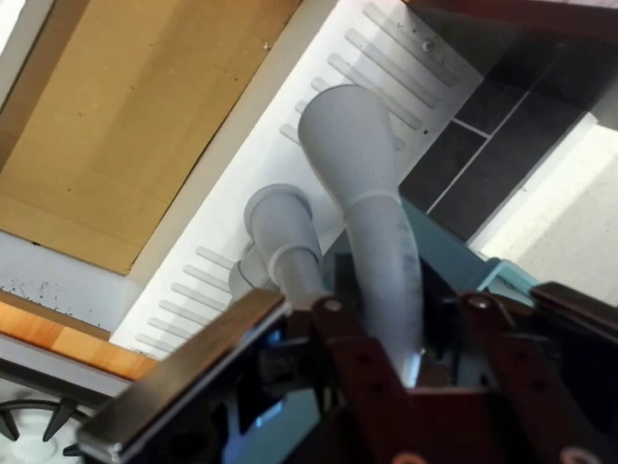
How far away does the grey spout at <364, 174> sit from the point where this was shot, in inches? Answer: 6.1 inches.
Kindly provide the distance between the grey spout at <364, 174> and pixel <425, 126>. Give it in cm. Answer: 19.2 centimetres.
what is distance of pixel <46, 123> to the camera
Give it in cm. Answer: 37.0 centimetres.
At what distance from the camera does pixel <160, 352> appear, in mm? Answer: 373 millimetres.
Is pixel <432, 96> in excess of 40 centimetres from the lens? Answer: No.
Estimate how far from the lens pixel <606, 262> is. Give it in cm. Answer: 132.3 centimetres.
